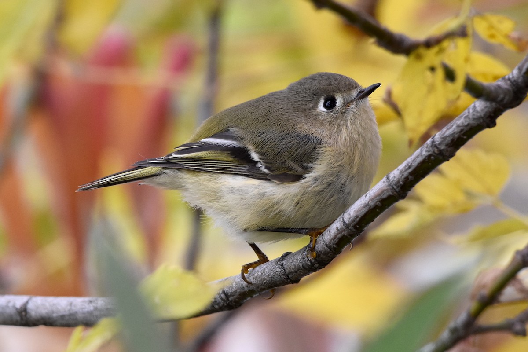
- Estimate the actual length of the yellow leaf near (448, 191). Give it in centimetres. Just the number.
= 5
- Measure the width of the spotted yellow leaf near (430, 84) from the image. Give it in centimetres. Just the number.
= 2
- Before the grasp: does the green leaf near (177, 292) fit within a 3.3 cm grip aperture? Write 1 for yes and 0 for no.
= 1
